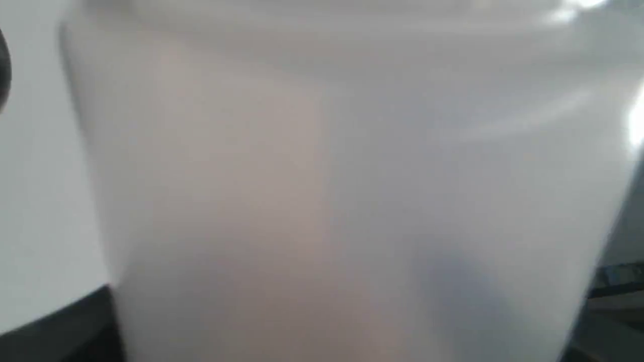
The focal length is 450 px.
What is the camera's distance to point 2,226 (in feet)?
0.82

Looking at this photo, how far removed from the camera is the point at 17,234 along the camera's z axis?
25.2cm
